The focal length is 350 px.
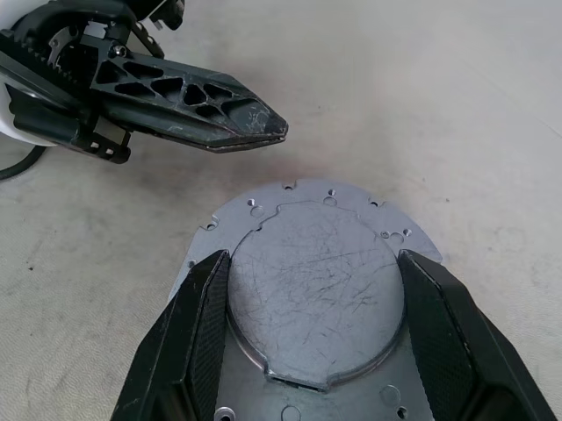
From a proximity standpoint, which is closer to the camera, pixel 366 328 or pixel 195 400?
pixel 195 400

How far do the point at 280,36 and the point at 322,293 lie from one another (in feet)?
0.708

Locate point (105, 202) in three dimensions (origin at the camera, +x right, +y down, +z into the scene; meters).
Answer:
(-0.083, -0.003, 0.168)

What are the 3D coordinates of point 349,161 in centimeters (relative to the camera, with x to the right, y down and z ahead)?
(4.0, -2.6, 18.9)

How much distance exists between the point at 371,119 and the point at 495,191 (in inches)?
3.08

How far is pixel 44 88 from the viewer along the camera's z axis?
10.8 cm

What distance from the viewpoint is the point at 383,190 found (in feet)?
0.575

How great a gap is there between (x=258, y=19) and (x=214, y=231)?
214mm

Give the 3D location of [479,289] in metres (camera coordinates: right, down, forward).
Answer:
(0.082, 0.033, 0.140)

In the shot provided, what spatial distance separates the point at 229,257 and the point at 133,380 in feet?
0.160

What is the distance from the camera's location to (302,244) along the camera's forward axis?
10.9 centimetres

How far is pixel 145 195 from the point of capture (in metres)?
0.169

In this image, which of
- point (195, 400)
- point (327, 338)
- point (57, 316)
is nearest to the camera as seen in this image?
point (195, 400)

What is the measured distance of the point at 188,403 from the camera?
65 mm

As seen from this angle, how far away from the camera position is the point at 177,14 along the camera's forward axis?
17.8 cm

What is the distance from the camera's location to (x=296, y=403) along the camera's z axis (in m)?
0.084

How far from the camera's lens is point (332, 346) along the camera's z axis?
91 millimetres

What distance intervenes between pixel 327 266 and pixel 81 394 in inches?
3.91

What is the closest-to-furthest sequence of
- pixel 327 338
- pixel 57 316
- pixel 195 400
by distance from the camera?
1. pixel 195 400
2. pixel 327 338
3. pixel 57 316

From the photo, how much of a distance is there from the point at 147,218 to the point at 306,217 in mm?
84

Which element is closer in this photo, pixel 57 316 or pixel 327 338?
pixel 327 338

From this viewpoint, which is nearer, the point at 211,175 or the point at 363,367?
the point at 363,367

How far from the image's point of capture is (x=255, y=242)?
0.110 m
